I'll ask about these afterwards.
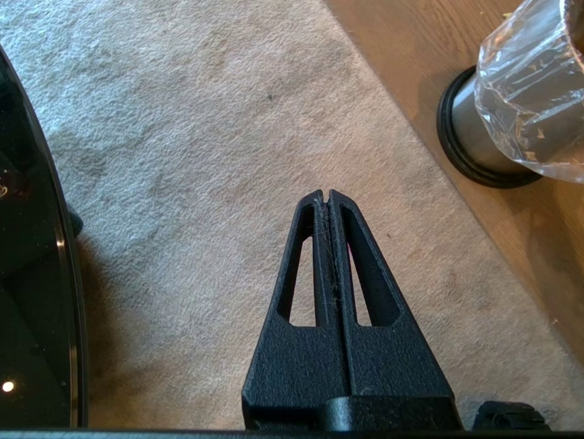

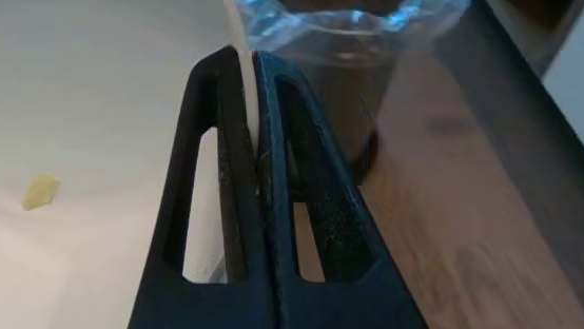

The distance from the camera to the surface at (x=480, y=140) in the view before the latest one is 65 cm.
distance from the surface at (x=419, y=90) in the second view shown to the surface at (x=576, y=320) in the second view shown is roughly 40 cm
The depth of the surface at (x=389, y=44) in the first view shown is 75 cm.
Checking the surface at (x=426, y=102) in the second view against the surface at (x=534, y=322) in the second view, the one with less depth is the surface at (x=534, y=322) in the second view.
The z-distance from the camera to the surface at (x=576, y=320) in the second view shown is 93 cm.
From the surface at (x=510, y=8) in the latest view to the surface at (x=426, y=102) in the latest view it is 19 cm.
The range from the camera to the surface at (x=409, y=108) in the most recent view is 111 cm.
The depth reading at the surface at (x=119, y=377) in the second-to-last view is 65 cm.
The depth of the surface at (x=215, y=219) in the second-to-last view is 69 cm.
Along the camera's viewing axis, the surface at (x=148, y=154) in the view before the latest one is 70 cm out.
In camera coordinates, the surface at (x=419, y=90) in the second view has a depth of 113 cm.
